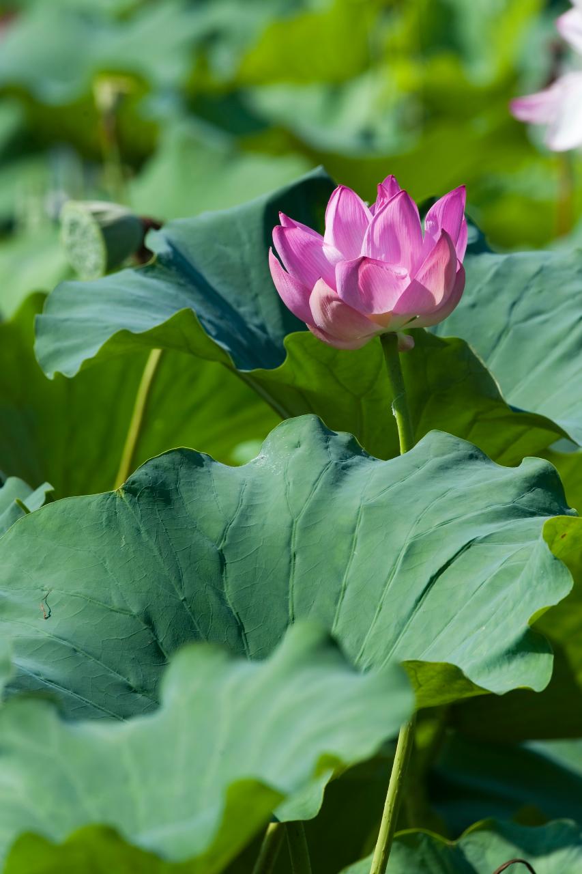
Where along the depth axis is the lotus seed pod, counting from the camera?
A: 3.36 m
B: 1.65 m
B
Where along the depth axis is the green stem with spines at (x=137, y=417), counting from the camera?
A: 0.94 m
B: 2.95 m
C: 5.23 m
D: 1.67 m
D
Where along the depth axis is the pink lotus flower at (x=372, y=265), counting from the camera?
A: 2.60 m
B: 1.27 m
B
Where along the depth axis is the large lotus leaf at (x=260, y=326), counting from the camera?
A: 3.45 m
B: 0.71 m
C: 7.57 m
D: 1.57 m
D
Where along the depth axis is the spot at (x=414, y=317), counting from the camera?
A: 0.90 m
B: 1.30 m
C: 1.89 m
B
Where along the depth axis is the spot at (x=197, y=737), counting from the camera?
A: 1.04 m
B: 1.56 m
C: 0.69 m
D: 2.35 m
A
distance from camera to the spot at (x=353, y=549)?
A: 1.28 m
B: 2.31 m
A
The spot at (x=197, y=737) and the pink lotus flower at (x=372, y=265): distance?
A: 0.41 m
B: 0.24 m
A
